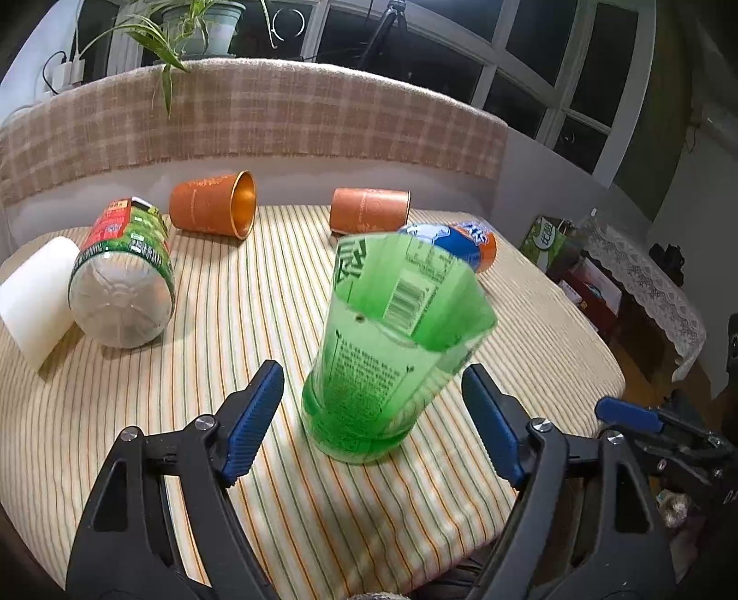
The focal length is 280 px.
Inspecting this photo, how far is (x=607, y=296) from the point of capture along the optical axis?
67.2cm

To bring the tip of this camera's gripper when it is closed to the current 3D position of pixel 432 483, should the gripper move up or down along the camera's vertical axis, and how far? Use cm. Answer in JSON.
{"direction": "down", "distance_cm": 8.6}

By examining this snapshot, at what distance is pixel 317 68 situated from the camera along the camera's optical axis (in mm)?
278

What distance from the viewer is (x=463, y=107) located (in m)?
0.394

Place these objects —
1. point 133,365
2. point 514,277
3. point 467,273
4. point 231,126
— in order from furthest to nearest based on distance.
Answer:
point 514,277
point 231,126
point 133,365
point 467,273

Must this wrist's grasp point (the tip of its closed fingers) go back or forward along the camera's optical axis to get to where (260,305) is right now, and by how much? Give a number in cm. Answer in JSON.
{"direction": "forward", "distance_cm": 9.4}

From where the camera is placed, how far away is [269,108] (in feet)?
0.952

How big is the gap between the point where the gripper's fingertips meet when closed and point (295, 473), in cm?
8.1

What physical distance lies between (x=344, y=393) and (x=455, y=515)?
0.121 meters

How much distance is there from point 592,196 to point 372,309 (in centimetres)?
111.3

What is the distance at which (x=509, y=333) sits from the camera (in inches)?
10.87

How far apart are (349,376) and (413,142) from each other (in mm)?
425

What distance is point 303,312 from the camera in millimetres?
232

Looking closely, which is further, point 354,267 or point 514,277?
point 514,277

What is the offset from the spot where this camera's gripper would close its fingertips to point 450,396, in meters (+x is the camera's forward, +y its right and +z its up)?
(0.072, 0.062, -0.046)

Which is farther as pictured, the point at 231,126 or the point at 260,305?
the point at 231,126

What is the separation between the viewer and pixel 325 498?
0.420ft

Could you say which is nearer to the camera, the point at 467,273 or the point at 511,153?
the point at 467,273

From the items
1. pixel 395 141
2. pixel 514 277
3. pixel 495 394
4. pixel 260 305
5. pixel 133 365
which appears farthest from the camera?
pixel 395 141

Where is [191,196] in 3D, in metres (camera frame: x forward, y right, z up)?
(0.235, -0.180, 0.096)

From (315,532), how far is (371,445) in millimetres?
64

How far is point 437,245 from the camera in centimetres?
24.8

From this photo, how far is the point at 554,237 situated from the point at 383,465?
0.776 meters

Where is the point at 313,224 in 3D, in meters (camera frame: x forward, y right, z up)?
(0.341, -0.069, 0.084)

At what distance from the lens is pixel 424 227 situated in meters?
0.256

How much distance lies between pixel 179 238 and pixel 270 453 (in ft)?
0.811

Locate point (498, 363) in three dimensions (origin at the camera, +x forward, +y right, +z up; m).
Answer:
(0.240, 0.120, -0.066)
